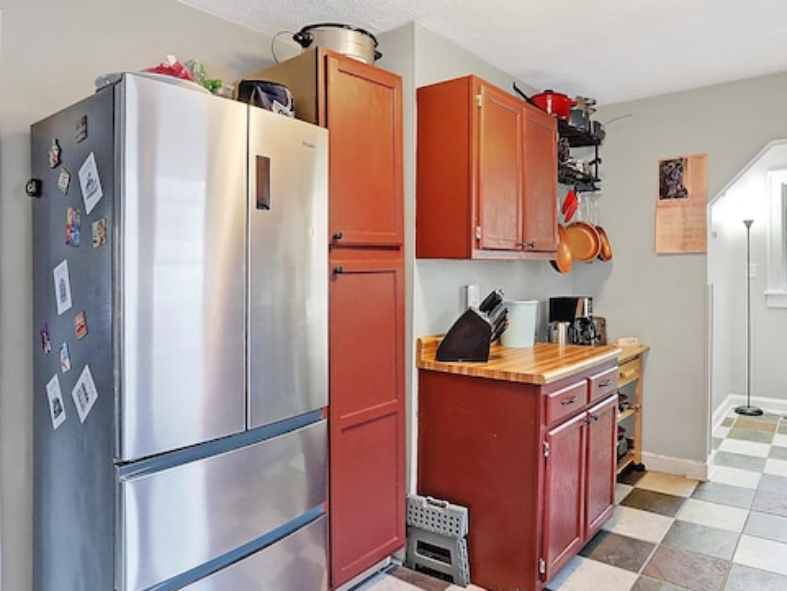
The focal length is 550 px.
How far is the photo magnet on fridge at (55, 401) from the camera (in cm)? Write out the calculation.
Opposite edges: (51, 377), (59, 426)
Real size ≈ 15.3 cm
Size in the image = √((59 − 51)² + (426 − 377)²) = 50 px
Distance = focal length × real size / size in the image = 550 × 15.3 / 50 = 168.3 cm
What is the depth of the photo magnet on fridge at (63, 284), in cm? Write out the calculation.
Opposite edges: (59, 263), (65, 312)
Real size ≈ 14.9 cm
Size in the image = √((65 − 59)² + (312 − 263)²) = 49 px
Distance = focal length × real size / size in the image = 550 × 14.9 / 49 = 167.2 cm
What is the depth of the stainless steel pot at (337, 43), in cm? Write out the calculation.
Opposite edges: (292, 35), (381, 54)
Real size ≈ 37.0 cm
Size in the image = √((381 − 292)² + (54 − 35)²) = 91 px
Distance = focal length × real size / size in the image = 550 × 37.0 / 91 = 223.6 cm
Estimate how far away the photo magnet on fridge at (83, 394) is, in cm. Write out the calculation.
Opposite edges: (88, 365), (80, 422)
Real size ≈ 16.2 cm
Size in the image = √((88 − 80)² + (422 − 365)²) = 58 px
Distance = focal length × real size / size in the image = 550 × 16.2 / 58 = 153.6 cm
